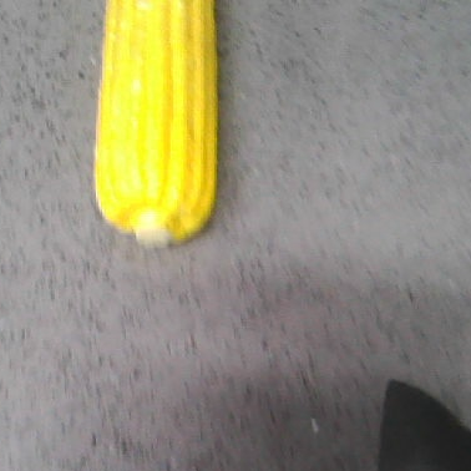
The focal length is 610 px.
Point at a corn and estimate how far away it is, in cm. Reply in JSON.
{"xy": [157, 109], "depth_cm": 23.9}
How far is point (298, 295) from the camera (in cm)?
26.8
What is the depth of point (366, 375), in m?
0.26
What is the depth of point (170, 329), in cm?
26.2
